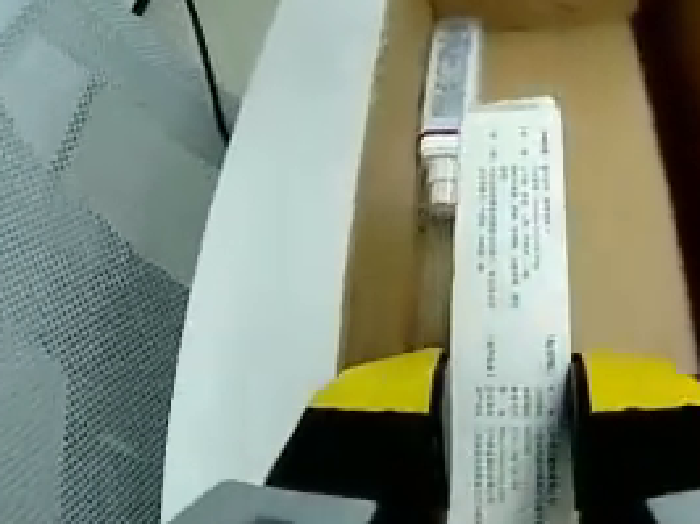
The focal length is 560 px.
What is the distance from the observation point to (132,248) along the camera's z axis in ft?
1.030

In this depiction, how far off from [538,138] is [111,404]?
271 millimetres

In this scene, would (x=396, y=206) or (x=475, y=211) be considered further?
(x=396, y=206)

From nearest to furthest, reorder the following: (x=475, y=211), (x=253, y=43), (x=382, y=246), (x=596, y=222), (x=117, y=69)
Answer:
(x=475, y=211) → (x=382, y=246) → (x=596, y=222) → (x=117, y=69) → (x=253, y=43)

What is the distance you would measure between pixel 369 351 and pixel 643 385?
0.108 m

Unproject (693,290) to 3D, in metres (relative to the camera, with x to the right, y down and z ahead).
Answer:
(0.150, 0.020, 0.215)

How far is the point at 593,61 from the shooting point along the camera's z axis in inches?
10.95

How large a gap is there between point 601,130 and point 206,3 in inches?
71.02

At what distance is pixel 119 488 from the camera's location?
0.279 m

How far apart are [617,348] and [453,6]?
0.209 meters

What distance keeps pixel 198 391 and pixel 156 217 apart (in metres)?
0.109

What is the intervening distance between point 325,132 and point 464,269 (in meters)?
0.211

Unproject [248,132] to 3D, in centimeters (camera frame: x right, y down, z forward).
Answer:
(-6.5, -7.7, 34.0)

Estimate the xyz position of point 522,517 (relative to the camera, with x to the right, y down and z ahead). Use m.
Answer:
(0.032, 0.056, 0.106)

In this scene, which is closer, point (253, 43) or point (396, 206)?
point (396, 206)

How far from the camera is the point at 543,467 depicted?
109mm

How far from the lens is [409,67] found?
0.829 feet

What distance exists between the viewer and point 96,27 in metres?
0.285

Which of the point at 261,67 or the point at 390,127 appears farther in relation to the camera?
the point at 261,67

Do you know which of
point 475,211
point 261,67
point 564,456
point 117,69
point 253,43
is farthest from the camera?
point 253,43

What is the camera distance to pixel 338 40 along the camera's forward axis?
35.1cm

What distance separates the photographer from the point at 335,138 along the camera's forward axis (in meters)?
0.317

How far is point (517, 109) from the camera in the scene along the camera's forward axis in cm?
13.7
